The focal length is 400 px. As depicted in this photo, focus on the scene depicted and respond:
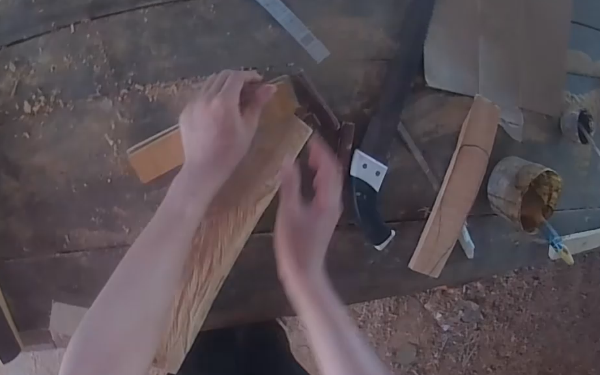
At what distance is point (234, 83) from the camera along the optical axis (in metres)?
0.462

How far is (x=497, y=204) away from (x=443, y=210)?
114 mm

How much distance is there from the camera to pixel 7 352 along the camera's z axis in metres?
0.506

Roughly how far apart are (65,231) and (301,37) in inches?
19.09

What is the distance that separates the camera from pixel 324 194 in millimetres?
471

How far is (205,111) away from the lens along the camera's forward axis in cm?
45.1

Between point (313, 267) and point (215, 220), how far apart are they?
179 millimetres

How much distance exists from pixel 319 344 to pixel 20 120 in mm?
555

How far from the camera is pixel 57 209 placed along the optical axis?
0.555 metres

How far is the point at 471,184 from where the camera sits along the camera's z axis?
2.221 ft

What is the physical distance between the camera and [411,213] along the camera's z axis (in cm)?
69.1

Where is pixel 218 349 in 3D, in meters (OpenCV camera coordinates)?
(-0.140, 0.284, 0.651)

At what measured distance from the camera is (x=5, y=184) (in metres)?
0.526

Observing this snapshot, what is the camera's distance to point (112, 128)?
0.557 meters

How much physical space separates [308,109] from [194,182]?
0.256 metres

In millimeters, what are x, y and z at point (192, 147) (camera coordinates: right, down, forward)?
(-122, -48, 451)

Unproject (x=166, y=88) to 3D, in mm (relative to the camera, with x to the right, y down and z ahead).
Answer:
(-193, -154, 569)
